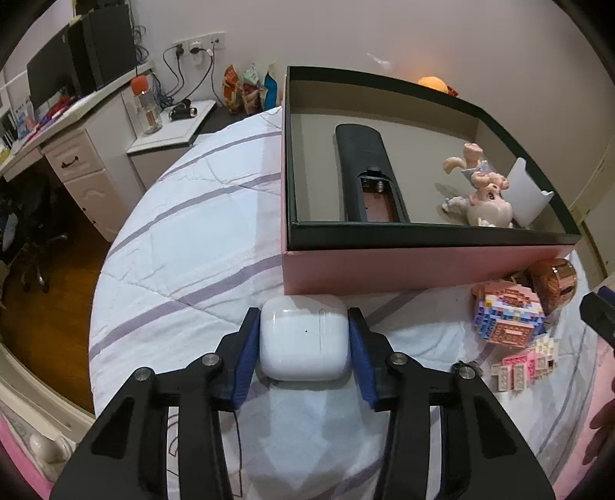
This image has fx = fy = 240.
**Question:** i need the depth for the surface at (471, 243)
Give it in centimeters. Reply in plain English.
**Answer:** Estimated at 9.3 centimetres.

**Question:** Does the remote at (368, 177) appear closer to the camera than the surface at (271, 274) in this picture? (yes/no)
**Answer:** No.

**Question:** Could you estimate how much farther the surface at (424, 144) is from the camera than the surface at (475, 154)? Give it in centimeters. Reply in plain English.
**Answer:** The surface at (424, 144) is 9.2 centimetres farther back.

**Question:** What's the range from the camera to the bed at (184, 246)? Give it in centimeters. Reply in plain English.
**Answer:** Looks like 13.8 centimetres.

**Question:** how far away is the surface at (300, 276) from the camera in this shot
Give it in centimeters. Reply in plain English.
**Answer:** About 10.6 centimetres from the camera.

**Question:** depth from camera for the surface at (190, 253)
Give it in centimeters. Reply in plain English.
**Answer:** 13.5 centimetres.

**Question:** From where this photo was taken, how far away is the surface at (309, 213)? Give it in centimeters. Reply in plain English.
**Answer:** Approximately 15.6 centimetres.

